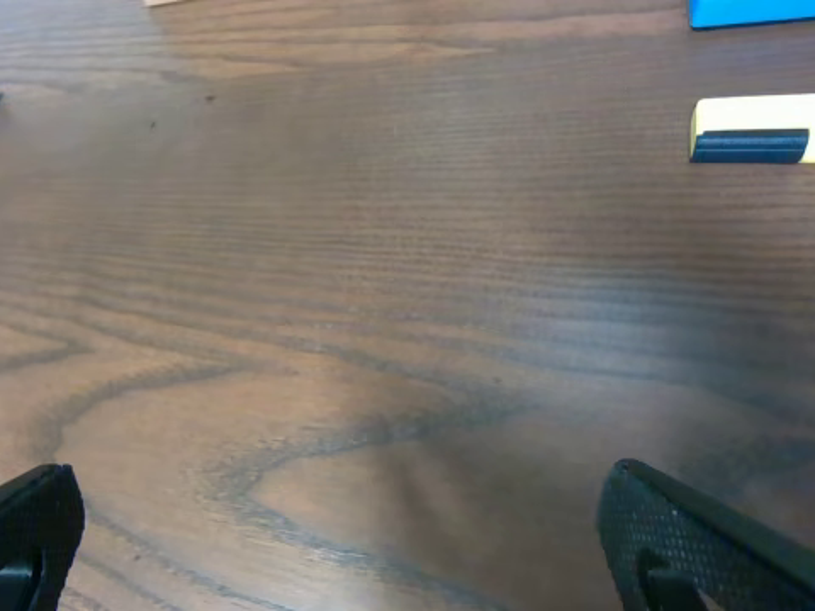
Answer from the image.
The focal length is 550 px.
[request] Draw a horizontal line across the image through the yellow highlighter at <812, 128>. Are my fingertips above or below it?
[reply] Below
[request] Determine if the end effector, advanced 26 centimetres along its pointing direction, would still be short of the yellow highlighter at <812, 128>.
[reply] Nope
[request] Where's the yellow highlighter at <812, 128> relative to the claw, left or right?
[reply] right
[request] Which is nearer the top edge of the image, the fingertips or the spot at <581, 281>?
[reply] The spot at <581, 281>
